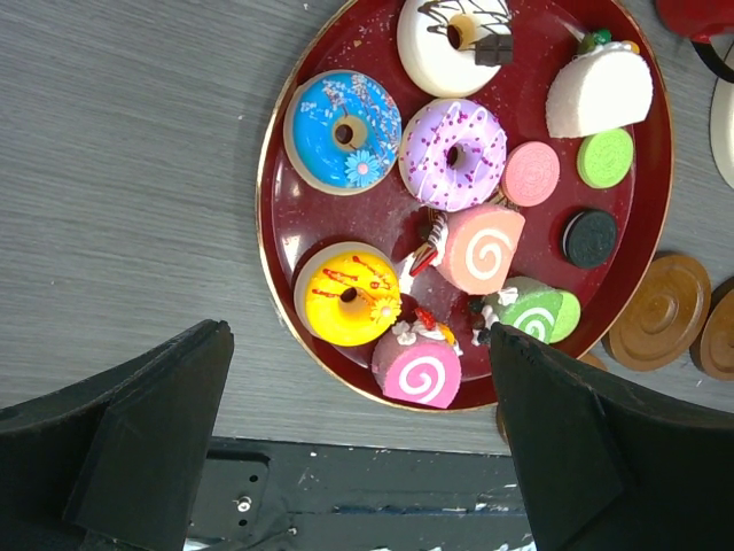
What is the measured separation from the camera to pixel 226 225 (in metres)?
0.278

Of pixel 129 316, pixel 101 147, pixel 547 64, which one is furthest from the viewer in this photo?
pixel 547 64

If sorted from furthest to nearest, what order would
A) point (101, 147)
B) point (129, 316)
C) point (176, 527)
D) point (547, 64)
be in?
point (547, 64), point (129, 316), point (101, 147), point (176, 527)

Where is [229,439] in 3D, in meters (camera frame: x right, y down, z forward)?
(-0.099, 0.116, 0.322)

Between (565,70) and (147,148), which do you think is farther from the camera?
(565,70)

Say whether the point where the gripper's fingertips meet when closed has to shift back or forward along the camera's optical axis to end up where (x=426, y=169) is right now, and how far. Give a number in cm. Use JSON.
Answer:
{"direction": "forward", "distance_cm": 11.5}

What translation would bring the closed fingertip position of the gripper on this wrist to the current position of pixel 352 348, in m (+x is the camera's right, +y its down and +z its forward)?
(-0.008, 0.032, 0.172)

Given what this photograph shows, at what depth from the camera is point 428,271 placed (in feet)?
1.054

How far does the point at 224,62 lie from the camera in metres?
0.251

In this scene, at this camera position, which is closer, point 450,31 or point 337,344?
point 450,31

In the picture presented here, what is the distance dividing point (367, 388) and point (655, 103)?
0.283 m

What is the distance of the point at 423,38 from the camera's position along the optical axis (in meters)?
0.247

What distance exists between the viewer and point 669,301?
0.391 m

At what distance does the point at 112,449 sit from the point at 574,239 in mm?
327

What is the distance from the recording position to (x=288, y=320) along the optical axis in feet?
0.908

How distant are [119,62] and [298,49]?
0.096 meters

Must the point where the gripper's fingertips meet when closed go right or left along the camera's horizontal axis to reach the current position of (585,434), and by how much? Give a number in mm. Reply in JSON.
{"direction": "right", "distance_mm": 46}

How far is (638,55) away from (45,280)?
0.385m

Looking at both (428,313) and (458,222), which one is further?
(428,313)

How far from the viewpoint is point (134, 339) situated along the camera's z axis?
283 mm

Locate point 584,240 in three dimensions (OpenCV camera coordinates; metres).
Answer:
(0.162, -0.028, 0.336)

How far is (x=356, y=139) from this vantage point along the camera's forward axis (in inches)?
10.40

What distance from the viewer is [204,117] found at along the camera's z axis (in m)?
0.257

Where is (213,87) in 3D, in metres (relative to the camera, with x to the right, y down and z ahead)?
(-0.087, -0.108, 0.253)

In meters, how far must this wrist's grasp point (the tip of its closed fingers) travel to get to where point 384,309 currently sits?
0.133

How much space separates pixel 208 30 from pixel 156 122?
0.058 meters

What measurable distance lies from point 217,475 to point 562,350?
283mm
